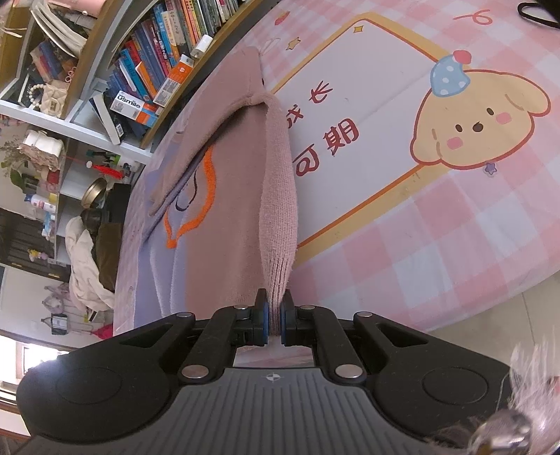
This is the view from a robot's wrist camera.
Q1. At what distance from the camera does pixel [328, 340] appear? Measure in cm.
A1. 7.2

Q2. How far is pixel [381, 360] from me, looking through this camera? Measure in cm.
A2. 6.1

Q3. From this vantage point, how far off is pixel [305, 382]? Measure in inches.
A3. 2.1

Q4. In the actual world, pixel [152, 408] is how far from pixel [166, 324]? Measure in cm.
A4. 4.1

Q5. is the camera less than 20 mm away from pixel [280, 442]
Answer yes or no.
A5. No.

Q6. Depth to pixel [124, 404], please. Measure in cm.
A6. 4.1

